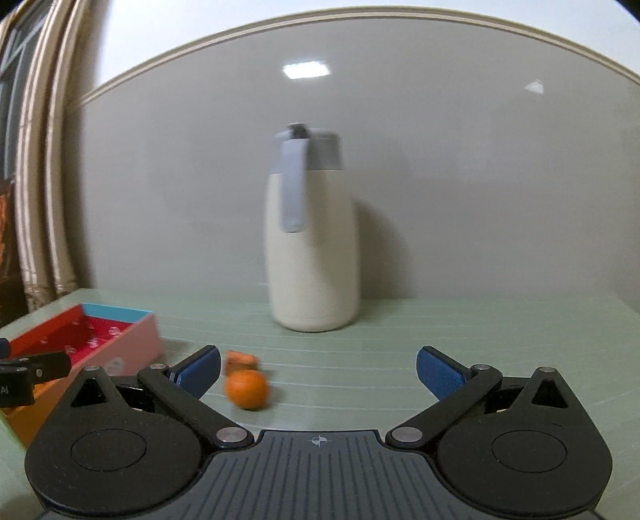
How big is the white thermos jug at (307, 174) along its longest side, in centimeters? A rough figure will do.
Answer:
26
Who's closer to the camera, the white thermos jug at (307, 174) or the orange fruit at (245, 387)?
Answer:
orange fruit
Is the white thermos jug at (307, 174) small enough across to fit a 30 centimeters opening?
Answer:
yes
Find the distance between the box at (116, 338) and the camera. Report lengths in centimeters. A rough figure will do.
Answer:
26
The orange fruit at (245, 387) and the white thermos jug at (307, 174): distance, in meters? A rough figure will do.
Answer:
0.24
